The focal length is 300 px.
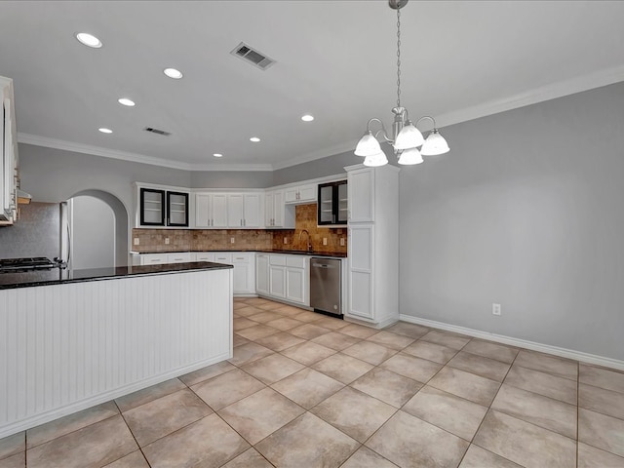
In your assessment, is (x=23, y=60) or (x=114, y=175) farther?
(x=114, y=175)

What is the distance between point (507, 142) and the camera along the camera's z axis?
3.34 meters

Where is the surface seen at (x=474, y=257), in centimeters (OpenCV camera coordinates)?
(196, 29, 358)

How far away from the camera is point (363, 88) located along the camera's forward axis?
304 cm

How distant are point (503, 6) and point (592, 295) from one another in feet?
8.89

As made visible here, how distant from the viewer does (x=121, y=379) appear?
2328 mm

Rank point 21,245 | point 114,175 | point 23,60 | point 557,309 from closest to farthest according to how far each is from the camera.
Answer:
point 23,60 → point 557,309 → point 21,245 → point 114,175

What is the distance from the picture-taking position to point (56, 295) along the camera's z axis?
203 cm

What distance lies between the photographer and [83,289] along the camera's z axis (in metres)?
2.14

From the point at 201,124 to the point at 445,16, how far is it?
3125mm

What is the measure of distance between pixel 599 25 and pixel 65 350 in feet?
14.6

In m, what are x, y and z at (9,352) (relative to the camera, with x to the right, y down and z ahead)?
(-1.90, 0.74, 1.86)

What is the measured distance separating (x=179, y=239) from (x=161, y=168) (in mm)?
1452

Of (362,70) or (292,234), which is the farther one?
(292,234)

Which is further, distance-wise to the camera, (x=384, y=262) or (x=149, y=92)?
(x=384, y=262)

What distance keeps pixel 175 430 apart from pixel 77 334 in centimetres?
98

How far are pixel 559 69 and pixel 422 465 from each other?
340cm

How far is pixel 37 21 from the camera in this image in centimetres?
207

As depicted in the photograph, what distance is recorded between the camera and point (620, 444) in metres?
1.80

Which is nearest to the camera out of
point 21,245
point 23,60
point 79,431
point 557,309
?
point 79,431

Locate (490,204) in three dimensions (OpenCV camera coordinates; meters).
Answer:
(2.08, -0.35, 3.45)

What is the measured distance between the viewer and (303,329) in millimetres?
3980

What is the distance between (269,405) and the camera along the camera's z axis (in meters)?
2.21
